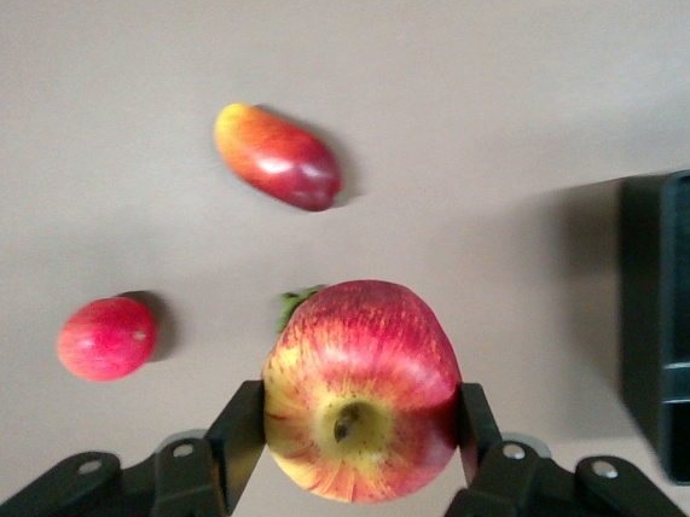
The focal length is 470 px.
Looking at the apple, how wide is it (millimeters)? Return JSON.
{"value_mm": 62}
